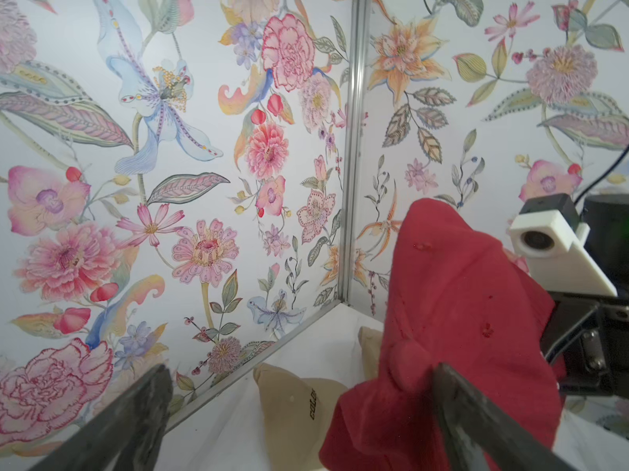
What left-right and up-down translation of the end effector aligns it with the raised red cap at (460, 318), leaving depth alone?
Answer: Correction is 7.1cm right and 0.0cm up.
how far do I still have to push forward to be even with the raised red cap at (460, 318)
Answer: 2.7cm from the fingertips.
